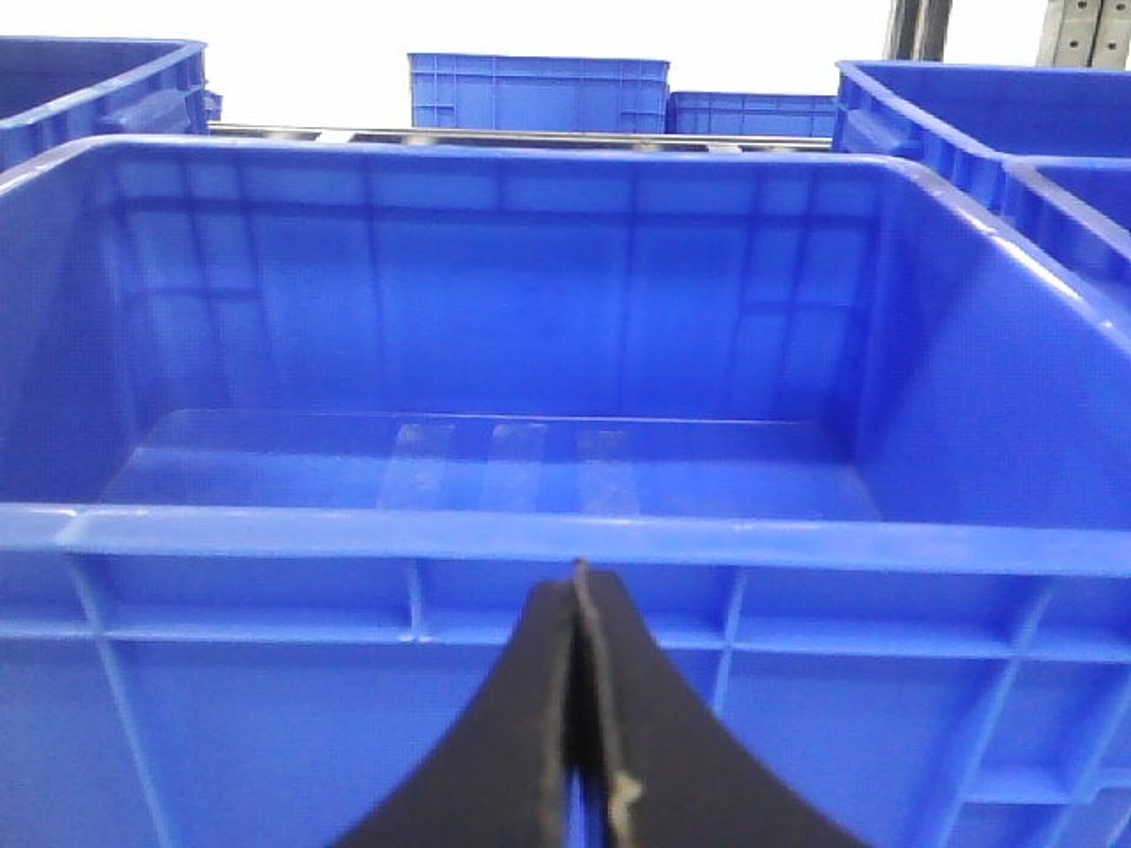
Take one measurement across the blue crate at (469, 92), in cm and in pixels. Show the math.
True span ≈ 35.8 cm
Edges: (413, 89), (665, 97)
Span in the image = √((665 - 413)² + (97 - 89)²) = 252 px
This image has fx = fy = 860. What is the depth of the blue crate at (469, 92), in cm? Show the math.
Distance from the camera = focal length · true span / span in the image = 860 · 35.8 / 252 = 122.2 cm
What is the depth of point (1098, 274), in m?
0.348
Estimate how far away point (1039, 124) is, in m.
0.696
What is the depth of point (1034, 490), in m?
0.302
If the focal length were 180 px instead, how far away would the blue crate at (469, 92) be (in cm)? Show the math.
Distance from the camera = focal length · true span / span in the image = 180 · 35.8 / 252 = 25.6 cm
